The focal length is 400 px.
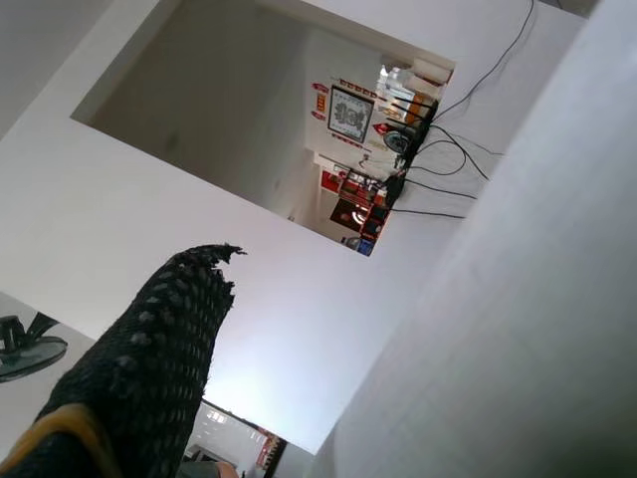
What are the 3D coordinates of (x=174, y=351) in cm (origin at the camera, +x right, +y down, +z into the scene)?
(-2.5, 2.0, 7.0)

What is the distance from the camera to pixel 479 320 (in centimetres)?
13.1

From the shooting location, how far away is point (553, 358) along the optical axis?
0.378 ft

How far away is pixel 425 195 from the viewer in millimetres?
1118

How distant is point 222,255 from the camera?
0.306 ft

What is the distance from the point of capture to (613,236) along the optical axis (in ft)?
0.37

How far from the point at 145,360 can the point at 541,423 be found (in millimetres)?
111

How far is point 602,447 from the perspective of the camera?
0.374 feet

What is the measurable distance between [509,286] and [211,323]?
0.306ft

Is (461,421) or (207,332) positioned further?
(461,421)

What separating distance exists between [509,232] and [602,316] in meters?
0.04

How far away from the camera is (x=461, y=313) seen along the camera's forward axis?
0.14 meters

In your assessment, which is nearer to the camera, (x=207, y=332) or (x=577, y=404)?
(x=207, y=332)

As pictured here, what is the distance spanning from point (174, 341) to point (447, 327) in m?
0.10

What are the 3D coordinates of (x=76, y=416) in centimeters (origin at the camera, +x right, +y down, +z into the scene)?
(-3.3, 2.4, 5.4)

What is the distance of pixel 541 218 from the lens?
0.418 ft

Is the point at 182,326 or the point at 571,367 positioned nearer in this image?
the point at 182,326

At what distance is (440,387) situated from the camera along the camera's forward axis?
135 mm

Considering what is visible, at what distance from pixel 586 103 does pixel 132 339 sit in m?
0.15

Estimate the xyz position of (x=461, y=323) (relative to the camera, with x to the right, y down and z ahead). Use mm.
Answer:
(48, 29, 136)

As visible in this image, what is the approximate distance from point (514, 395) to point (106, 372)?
0.363ft
